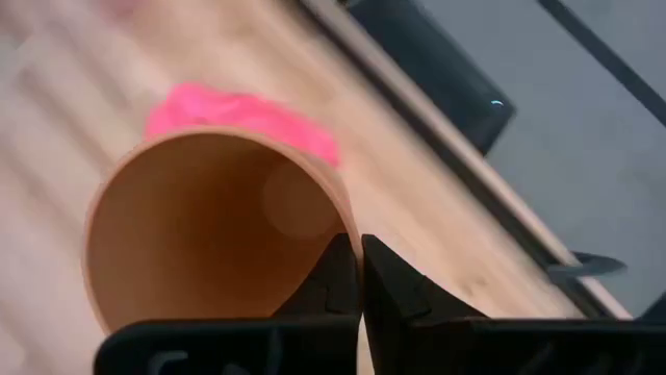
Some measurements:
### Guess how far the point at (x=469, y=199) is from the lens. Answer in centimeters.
The point at (x=469, y=199) sits about 42.7 cm away.

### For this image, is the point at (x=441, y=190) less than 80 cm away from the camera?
Yes.

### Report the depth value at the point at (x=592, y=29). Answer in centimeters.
Close to 128.1 cm.

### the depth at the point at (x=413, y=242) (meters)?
Looks like 0.421 m.

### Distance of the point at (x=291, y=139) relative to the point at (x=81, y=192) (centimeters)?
I'd say 27.8 cm.

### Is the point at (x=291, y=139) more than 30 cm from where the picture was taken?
Yes.

